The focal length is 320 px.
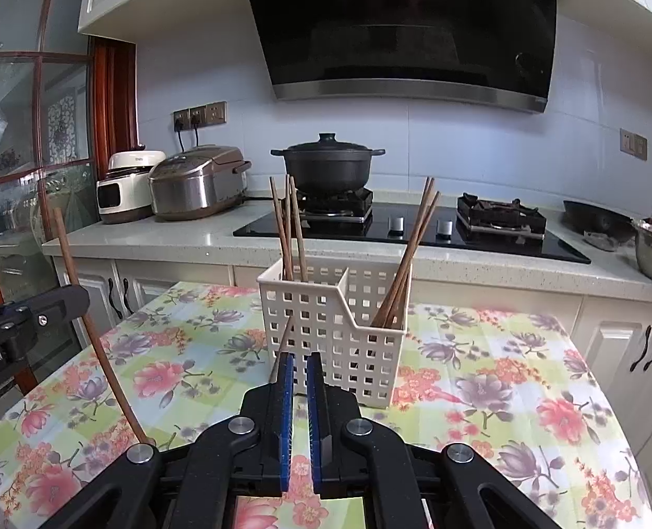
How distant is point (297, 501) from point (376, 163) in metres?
1.03

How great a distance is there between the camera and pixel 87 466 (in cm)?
21.8

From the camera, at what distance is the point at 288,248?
37.6 centimetres

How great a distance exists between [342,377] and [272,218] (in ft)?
1.85

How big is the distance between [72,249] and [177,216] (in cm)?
36.0

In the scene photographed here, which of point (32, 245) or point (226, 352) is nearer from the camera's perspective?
point (226, 352)

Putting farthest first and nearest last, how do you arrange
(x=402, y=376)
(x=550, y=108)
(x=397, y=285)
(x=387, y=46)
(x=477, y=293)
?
(x=550, y=108) → (x=387, y=46) → (x=477, y=293) → (x=402, y=376) → (x=397, y=285)

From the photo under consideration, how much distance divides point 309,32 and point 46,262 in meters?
1.31

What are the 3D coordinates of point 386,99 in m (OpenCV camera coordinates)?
(0.215, -0.564, 0.986)

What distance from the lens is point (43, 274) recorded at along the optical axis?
94.6cm

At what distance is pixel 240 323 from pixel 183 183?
1.735ft

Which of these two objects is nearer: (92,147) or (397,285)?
(397,285)

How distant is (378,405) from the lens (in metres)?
0.33

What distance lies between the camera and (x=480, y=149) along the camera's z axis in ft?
3.18

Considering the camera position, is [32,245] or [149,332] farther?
[32,245]

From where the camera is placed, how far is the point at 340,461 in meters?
0.07

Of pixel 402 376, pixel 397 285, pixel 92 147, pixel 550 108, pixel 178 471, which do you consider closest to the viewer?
pixel 178 471

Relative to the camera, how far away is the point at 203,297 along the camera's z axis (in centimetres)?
61.5

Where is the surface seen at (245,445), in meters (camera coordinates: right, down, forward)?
(-0.020, 0.046, 0.070)

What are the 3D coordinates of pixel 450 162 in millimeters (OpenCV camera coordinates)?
(430, -352, 1009)

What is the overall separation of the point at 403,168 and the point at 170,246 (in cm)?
78.7

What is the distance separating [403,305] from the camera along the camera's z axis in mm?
335

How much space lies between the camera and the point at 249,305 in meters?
0.58
